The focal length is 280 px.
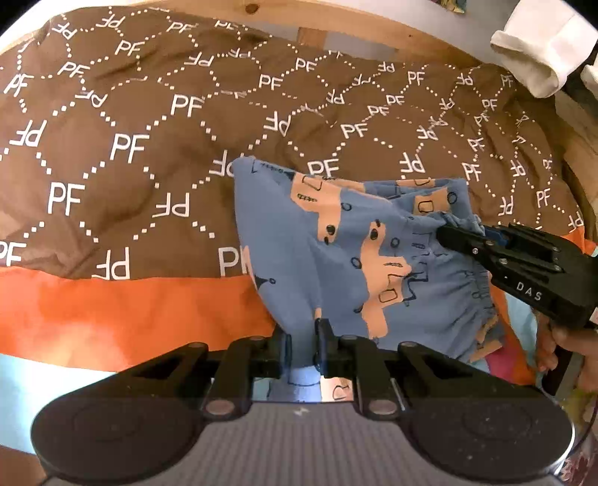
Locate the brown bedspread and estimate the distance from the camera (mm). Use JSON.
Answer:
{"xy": [131, 150], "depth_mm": 189}

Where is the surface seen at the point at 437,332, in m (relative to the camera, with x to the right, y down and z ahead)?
(0.104, 0.057, 0.190)

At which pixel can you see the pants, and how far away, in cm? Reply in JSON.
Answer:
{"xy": [336, 239], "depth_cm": 20.1}

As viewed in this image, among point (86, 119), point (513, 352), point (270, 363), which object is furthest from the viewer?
point (513, 352)

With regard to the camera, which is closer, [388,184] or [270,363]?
[270,363]

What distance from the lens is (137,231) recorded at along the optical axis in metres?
0.190

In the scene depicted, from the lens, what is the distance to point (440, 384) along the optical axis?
6.4cm

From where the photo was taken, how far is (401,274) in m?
0.203

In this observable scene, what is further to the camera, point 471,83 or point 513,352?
point 471,83

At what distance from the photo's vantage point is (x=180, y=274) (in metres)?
0.191

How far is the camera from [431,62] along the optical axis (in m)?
0.398

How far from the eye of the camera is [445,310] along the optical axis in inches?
7.69

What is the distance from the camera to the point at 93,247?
17.1 cm

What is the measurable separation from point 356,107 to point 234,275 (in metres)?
0.276

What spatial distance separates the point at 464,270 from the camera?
0.208 m

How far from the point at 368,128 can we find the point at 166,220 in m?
0.239

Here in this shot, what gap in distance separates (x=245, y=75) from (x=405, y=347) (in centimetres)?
34.9

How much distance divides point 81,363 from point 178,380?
0.130m

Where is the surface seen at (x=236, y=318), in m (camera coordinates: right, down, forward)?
(-0.046, 0.041, 0.187)
